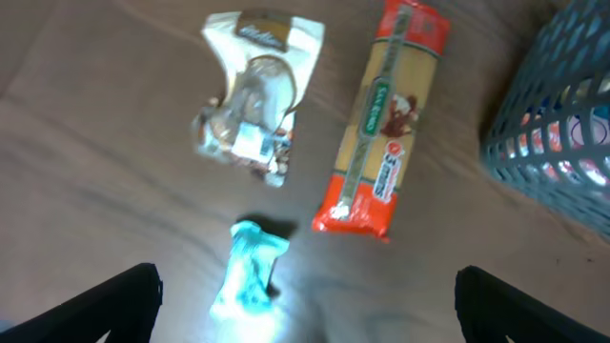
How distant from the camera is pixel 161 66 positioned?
428 millimetres

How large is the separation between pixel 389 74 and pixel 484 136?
0.152m

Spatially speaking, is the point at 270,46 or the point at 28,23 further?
the point at 28,23

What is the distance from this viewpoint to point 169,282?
1.340 feet

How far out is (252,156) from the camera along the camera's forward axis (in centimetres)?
39.2

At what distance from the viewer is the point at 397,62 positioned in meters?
0.387

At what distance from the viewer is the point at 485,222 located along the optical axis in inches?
15.81

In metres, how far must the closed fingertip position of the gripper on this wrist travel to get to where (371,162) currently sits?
0.298

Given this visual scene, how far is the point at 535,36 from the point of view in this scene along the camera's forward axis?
1.371ft

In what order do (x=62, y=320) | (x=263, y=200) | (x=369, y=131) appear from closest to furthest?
(x=62, y=320)
(x=369, y=131)
(x=263, y=200)

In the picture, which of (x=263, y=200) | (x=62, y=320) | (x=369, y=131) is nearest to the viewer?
(x=62, y=320)

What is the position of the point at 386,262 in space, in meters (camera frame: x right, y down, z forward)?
(0.103, 0.117, 0.401)

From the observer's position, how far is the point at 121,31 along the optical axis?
43.3cm

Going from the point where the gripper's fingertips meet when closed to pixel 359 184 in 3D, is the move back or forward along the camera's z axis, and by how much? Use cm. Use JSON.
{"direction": "forward", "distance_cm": 28.2}

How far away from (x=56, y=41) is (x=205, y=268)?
0.384 metres

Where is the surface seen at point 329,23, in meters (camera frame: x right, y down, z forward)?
(0.030, -0.206, 0.427)

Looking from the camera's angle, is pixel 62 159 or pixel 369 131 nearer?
pixel 369 131

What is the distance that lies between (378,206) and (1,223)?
1.668 feet

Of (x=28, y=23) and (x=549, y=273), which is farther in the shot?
(x=28, y=23)

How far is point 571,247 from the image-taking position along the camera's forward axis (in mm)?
396

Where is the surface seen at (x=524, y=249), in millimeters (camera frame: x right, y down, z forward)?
(282, 100, 398)

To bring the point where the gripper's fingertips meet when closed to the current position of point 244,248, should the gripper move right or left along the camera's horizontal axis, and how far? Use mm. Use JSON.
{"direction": "left", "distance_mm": 72}

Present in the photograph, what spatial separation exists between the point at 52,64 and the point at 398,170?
0.498 metres

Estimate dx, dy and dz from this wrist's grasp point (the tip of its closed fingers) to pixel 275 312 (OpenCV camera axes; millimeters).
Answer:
(-40, 148, 306)

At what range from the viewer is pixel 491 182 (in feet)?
1.328

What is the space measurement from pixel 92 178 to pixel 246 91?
0.809ft

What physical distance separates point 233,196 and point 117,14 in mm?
309
